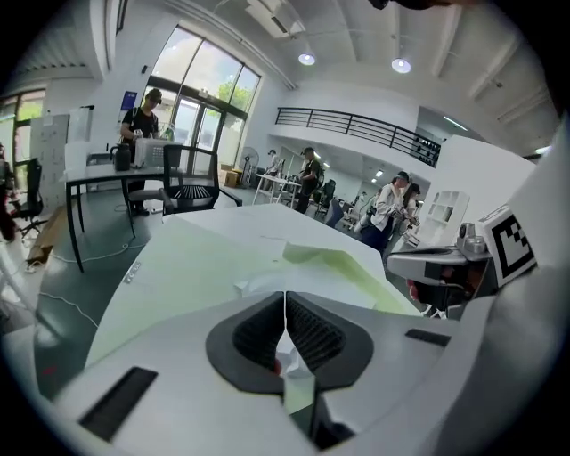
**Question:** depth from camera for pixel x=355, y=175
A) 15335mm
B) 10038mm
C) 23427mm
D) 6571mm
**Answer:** D) 6571mm

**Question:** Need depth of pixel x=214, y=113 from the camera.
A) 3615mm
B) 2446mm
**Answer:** A) 3615mm

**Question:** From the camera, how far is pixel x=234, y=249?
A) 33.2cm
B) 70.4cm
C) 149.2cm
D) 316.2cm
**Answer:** A) 33.2cm

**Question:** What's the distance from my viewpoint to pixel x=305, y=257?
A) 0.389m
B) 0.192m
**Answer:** A) 0.389m

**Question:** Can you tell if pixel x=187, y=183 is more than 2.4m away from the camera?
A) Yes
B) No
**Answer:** B) No

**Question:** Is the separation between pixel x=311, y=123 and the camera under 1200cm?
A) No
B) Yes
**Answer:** B) Yes

